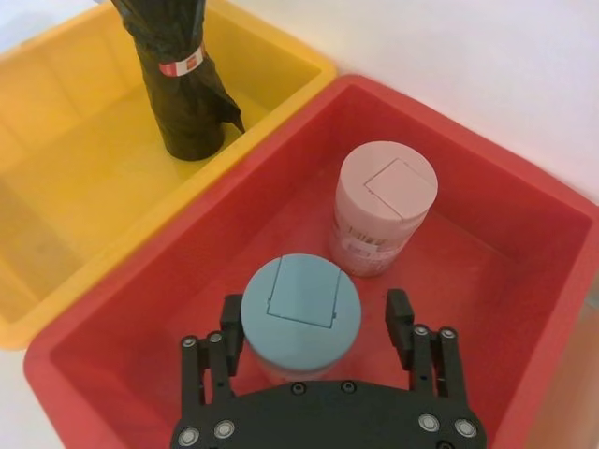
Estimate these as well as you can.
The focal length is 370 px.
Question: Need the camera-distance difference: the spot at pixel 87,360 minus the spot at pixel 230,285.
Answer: approximately -2.4in

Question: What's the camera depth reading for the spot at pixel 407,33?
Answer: approximately 8.4in

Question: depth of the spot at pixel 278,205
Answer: approximately 10.0in

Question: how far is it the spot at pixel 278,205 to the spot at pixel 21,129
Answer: approximately 7.8in

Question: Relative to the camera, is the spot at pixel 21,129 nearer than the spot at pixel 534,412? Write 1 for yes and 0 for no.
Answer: 0

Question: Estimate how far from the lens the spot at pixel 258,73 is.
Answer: approximately 11.2in

